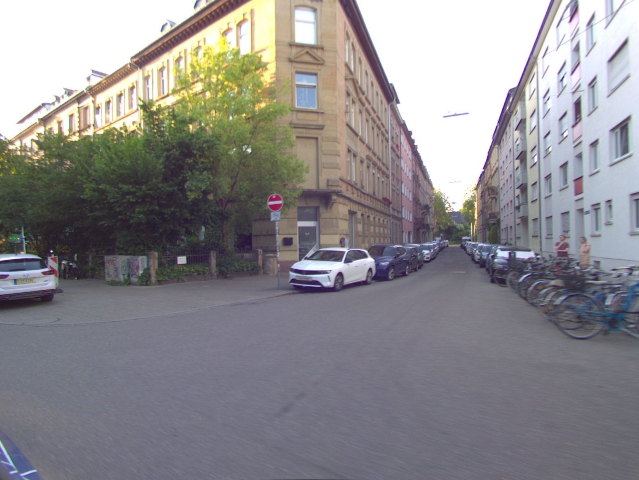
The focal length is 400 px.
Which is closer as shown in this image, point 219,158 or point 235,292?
point 235,292

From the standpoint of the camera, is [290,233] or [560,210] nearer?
[290,233]

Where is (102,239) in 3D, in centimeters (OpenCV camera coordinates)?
(-1062, -1, 1928)

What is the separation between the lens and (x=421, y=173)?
76842 mm

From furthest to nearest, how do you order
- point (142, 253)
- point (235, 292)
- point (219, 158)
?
point (142, 253)
point (219, 158)
point (235, 292)

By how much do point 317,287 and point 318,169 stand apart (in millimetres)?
9582

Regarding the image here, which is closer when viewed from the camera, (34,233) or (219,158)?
(219,158)

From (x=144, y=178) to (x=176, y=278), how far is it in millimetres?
4114

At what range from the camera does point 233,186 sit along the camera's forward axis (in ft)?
61.0

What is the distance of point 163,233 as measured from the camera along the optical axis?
51.8 ft

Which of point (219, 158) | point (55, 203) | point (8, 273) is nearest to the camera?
point (8, 273)

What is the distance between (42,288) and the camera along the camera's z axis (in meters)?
11.3

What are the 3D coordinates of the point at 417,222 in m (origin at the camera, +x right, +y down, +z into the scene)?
(15.50, -2.71, 63.27)

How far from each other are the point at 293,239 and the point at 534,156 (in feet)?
75.5

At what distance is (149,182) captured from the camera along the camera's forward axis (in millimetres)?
14038

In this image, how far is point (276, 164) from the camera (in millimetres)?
16102

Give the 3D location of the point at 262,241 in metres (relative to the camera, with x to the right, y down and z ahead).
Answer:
(-3.05, 0.07, 21.21)

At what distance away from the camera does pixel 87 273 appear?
752 inches

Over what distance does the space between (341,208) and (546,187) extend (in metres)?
16.0

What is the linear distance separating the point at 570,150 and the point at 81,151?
2610cm

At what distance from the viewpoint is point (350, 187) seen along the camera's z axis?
23964 mm

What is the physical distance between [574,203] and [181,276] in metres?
20.1

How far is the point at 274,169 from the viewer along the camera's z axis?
1937 centimetres
